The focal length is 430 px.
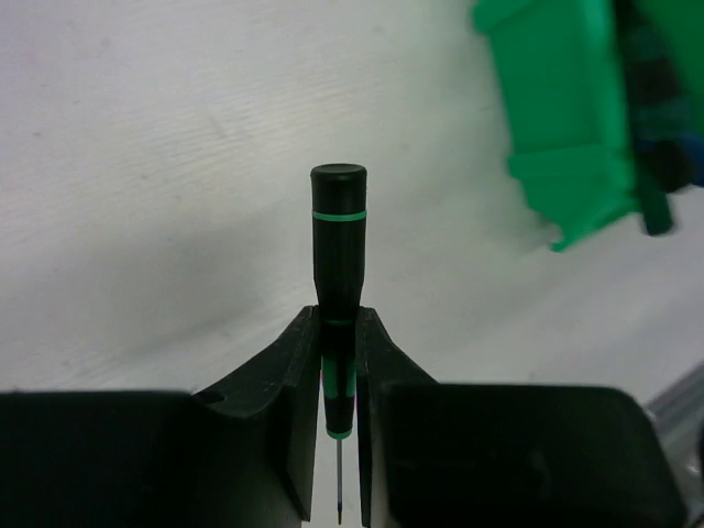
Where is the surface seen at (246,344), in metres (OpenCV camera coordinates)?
(-0.056, 0.039, 0.224)

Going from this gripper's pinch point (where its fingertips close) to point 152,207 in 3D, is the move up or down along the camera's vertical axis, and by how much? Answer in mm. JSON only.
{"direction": "up", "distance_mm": 46}

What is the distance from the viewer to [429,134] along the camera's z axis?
0.252 meters

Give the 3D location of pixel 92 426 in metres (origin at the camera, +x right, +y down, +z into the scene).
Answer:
(-0.020, 0.012, 0.033)

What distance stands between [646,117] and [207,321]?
0.754ft

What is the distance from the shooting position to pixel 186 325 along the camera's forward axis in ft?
0.692

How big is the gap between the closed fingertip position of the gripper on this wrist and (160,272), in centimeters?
10.3

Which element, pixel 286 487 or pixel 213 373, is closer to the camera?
pixel 286 487

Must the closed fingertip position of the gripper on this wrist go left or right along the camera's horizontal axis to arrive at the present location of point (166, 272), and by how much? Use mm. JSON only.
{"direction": "left", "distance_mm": 84}

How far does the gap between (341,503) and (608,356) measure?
23.5 centimetres

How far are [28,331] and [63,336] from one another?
13mm

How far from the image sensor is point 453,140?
0.850 ft

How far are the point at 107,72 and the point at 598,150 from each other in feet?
0.752

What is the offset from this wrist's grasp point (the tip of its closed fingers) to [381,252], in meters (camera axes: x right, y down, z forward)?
(0.021, -0.026, 0.099)

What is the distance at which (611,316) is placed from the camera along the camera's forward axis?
332 mm

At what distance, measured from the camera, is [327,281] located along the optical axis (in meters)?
0.131

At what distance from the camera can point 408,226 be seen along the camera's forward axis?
0.253 meters

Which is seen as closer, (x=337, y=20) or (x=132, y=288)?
(x=132, y=288)

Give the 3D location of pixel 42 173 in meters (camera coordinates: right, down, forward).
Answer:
(-0.133, -0.041, 0.181)

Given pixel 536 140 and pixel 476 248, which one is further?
pixel 476 248

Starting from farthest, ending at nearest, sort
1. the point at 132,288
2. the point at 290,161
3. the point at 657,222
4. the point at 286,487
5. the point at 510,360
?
the point at 510,360 → the point at 657,222 → the point at 290,161 → the point at 132,288 → the point at 286,487

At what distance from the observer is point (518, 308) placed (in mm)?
294

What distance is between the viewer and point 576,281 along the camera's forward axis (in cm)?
31.3

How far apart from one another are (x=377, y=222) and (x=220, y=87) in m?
0.107

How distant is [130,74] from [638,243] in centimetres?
36.2

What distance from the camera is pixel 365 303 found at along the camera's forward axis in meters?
0.248

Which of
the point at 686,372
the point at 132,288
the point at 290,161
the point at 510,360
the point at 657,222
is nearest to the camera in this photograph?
the point at 132,288
